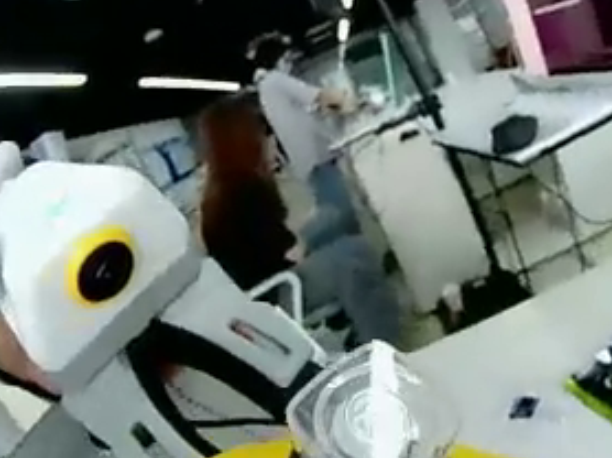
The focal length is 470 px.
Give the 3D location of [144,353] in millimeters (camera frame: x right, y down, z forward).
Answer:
(-64, 48, 171)

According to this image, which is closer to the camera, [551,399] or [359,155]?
[551,399]

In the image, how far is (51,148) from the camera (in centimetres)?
445.7

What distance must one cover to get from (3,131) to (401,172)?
449.7cm

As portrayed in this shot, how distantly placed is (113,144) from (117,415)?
5.695m

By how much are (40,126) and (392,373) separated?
5583 millimetres

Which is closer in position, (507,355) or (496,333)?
(507,355)

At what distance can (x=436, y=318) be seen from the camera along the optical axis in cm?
181.1

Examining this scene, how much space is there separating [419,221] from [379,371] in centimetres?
167.7

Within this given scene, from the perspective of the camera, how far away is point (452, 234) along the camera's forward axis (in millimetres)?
1724

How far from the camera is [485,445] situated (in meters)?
0.295

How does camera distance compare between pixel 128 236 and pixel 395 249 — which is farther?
pixel 395 249

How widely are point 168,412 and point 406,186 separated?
161.0 cm

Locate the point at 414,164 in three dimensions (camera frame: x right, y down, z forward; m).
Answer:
(0.396, -0.239, 1.661)

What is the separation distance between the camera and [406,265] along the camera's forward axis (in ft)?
5.950

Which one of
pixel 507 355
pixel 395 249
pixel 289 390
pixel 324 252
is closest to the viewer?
pixel 289 390

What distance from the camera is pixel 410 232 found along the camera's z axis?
175.7cm

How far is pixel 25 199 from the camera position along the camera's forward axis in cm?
13.3

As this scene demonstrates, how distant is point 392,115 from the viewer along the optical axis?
4.335 feet

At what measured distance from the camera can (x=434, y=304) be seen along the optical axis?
6.056ft

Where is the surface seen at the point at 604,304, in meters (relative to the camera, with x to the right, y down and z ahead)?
(0.274, 0.071, 0.365)

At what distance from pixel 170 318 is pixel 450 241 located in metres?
1.673

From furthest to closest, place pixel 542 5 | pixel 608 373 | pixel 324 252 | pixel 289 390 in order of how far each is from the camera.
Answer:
pixel 324 252, pixel 542 5, pixel 608 373, pixel 289 390
